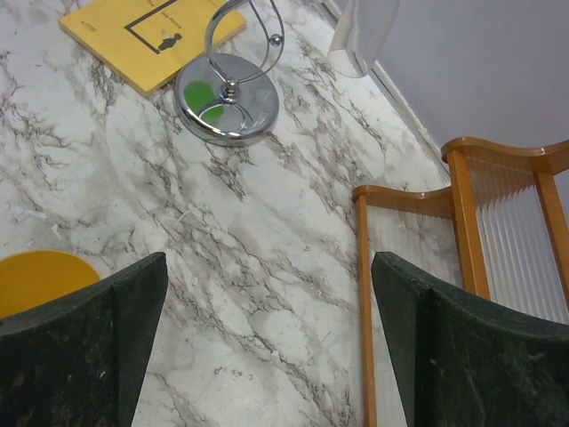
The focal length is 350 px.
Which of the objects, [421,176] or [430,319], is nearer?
[430,319]

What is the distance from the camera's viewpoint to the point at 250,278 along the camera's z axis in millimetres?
419

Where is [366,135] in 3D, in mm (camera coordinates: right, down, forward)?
(128, -127, 558)

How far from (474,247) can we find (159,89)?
0.429 meters

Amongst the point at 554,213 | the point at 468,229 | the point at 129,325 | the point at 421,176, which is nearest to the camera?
the point at 129,325

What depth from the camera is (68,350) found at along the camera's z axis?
0.080 meters

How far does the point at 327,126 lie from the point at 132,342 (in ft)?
1.562

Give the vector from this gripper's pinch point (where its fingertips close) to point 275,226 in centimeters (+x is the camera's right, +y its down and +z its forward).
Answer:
(-0.7, -0.4, 30.4)

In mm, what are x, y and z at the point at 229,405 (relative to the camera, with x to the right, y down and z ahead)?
(-59, 199, 364)

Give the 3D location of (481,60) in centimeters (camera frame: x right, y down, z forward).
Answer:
(28.2, -22.3, 49.9)

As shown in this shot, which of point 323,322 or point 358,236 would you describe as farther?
point 358,236

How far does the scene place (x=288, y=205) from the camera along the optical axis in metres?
0.470

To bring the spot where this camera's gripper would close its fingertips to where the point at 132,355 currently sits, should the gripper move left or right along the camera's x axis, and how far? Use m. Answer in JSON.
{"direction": "left", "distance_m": 0.043}

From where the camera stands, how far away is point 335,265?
45.9 centimetres

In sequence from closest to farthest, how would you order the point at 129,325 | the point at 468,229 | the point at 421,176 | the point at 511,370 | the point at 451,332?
the point at 511,370 → the point at 451,332 → the point at 129,325 → the point at 468,229 → the point at 421,176

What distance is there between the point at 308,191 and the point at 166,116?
213 millimetres

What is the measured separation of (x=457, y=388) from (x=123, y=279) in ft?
0.318

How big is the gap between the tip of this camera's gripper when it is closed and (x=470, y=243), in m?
0.260

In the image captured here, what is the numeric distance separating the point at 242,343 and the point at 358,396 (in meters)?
0.151

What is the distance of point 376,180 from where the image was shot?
531 millimetres

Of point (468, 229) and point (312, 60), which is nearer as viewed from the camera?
point (468, 229)

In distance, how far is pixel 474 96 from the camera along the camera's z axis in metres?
0.530

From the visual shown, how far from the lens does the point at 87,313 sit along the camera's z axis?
3.43 inches

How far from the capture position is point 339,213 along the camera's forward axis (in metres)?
0.490

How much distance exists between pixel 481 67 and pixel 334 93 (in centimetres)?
21.6

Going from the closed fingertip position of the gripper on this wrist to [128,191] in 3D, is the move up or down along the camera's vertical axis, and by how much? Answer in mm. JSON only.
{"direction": "up", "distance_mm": 46}

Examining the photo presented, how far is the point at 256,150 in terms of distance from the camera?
0.485 m
